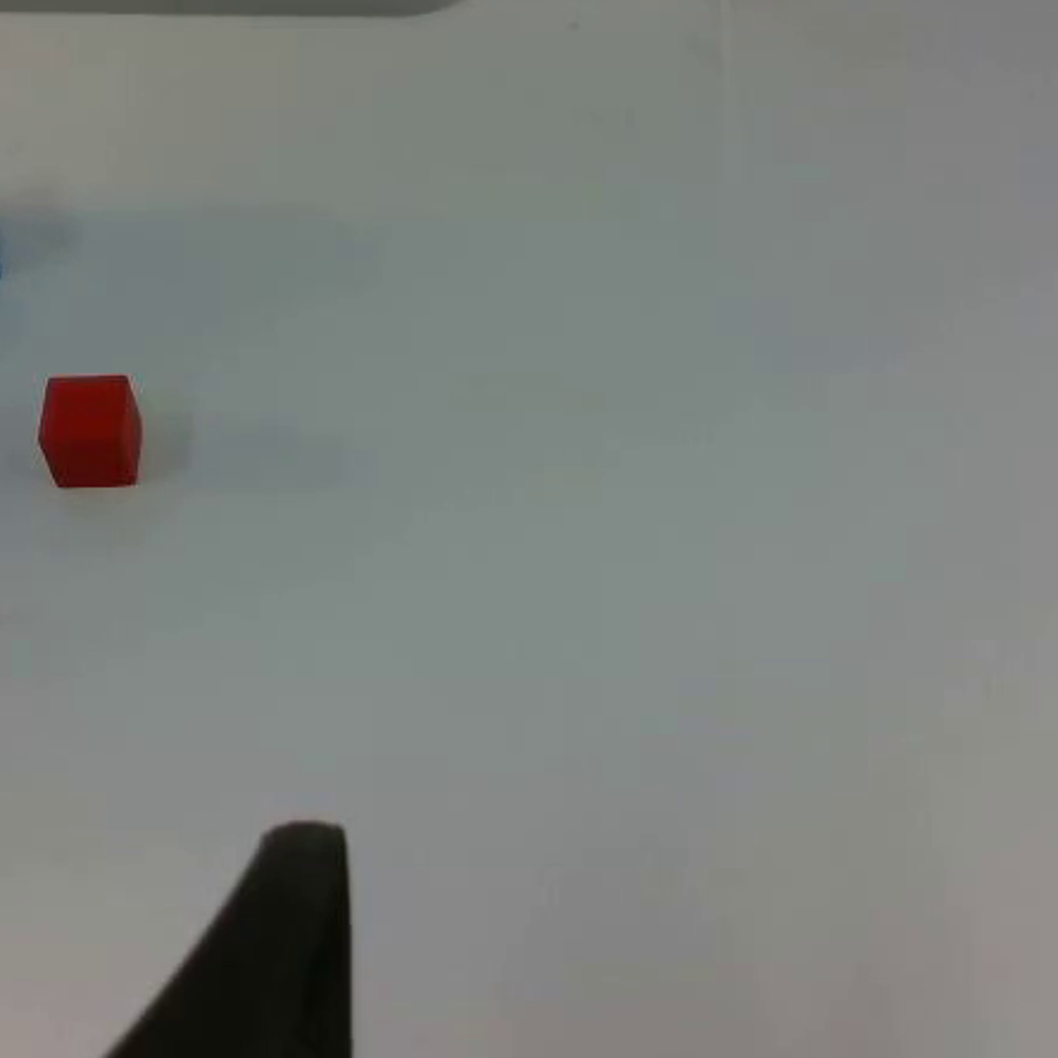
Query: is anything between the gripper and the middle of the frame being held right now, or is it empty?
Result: Empty, nothing held
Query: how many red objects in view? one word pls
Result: One
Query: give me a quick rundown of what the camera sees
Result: A pale, mostly bare surface with a red cube toward the left side. A sliver of something blue shows at the left edge, and a dark gripper finger pokes in from the bottom left. There's also a grey strip along the top left edge.
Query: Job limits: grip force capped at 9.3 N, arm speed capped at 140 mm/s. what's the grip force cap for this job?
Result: The grip force cap is 9.3 N.
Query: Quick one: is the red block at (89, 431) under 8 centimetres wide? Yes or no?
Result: yes
